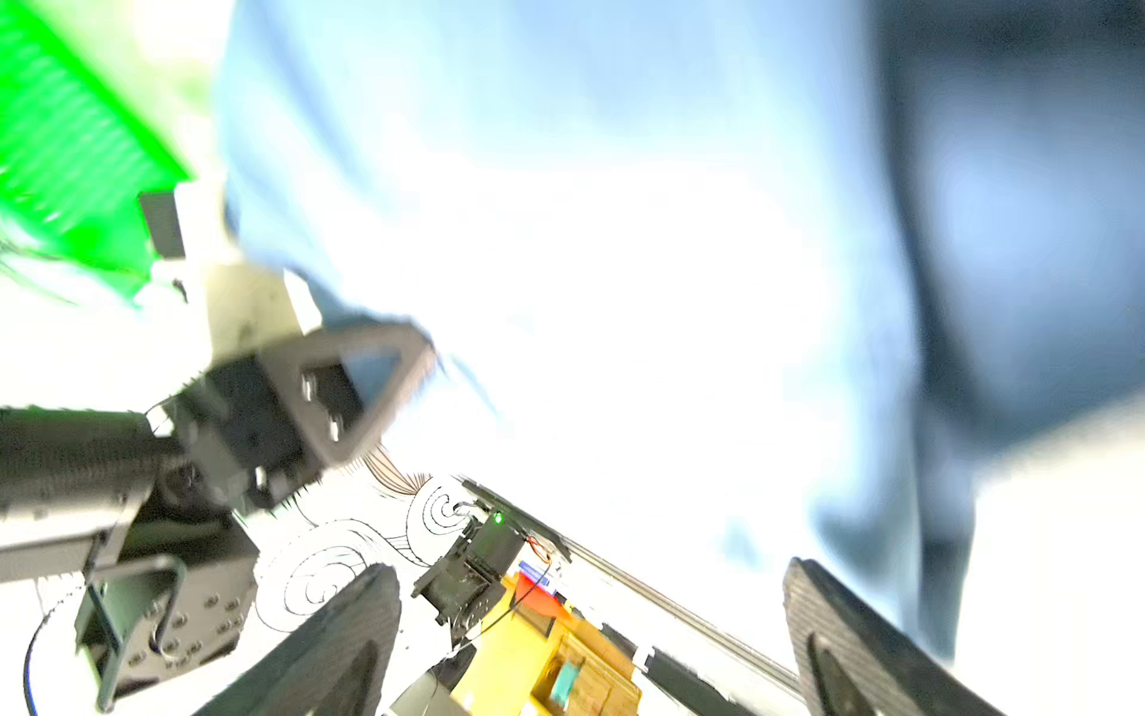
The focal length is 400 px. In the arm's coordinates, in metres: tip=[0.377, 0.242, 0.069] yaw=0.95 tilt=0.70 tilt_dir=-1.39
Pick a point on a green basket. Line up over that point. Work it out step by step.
Green basket: pixel (117, 162)
Where the gripper would land: (662, 425)
Offset right in the picture: about -0.410 m
Offset up in the picture: about -0.045 m, ignoring height (the point only appears above the landing spot because of the viewpoint)
Picture right, in the arm's axes = (cos(yaw), sin(yaw)) = (cos(0.95), sin(0.95)) = (0.582, 0.813)
Picture up, in the arm's axes = (-sin(yaw), cos(yaw)) = (-0.813, 0.582)
Move = offset right * picture right + offset up * picture up = -0.410 * (0.582, 0.813) + (-0.045) * (-0.813, 0.582) = (-0.202, -0.360) m
Goal = tip + move = (0.377, 0.242) + (-0.202, -0.360) = (0.175, -0.118) m
Distance to move = sqrt((-0.202)^2 + (-0.360)^2) = 0.413 m
Already lined up (within 0.02 m)? 0.413 >= 0.02, so no
